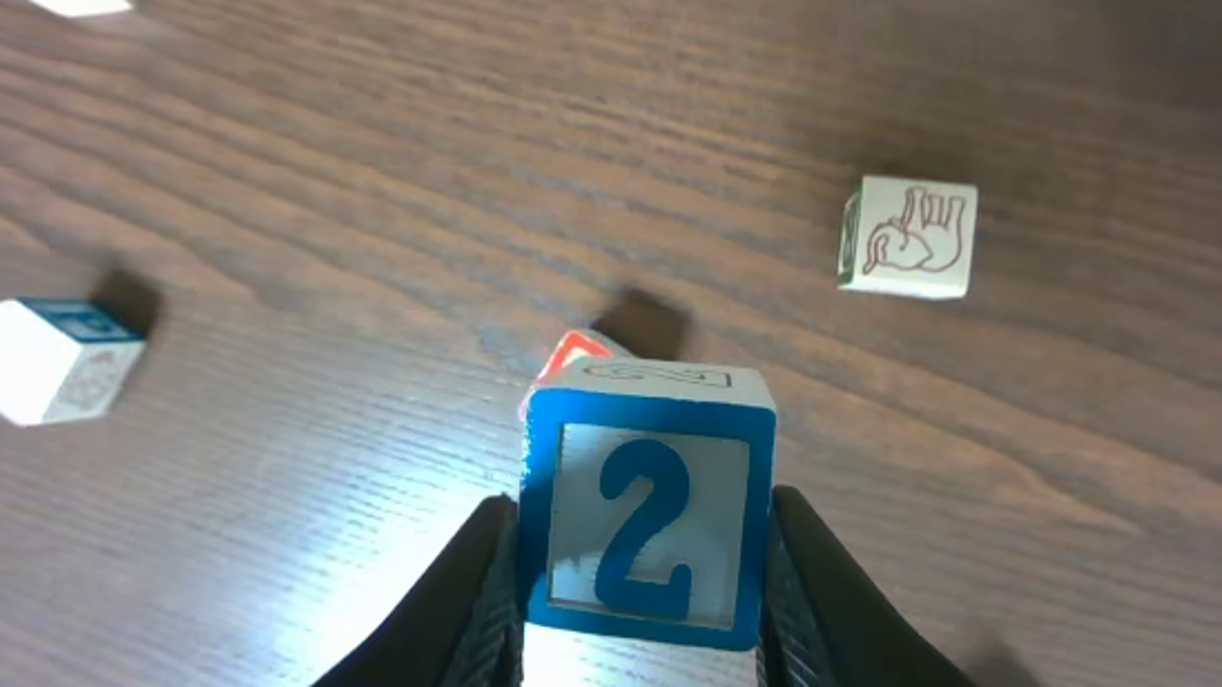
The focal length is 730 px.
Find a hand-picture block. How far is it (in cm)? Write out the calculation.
Position in the image: (906, 237)
Edges: (901, 296), (914, 178)
Apparent span = √((914 − 901)² + (296 − 178)²) = 119 px
True span ≈ 3.2 cm
Depth = focal length × true span ÷ apparent span = 730 × 3.2 ÷ 119 = 19.6 cm
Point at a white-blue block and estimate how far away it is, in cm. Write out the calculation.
Position in the image: (52, 360)
Edges: (12, 423), (88, 299)
Apparent span = √((88 − 12)² + (423 − 299)²) = 145 px
True span ≈ 4.6 cm
Depth = focal length × true span ÷ apparent span = 730 × 4.6 ÷ 145 = 23.2 cm
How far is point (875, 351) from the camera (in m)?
0.22
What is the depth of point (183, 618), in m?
0.25
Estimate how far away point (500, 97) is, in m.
0.24
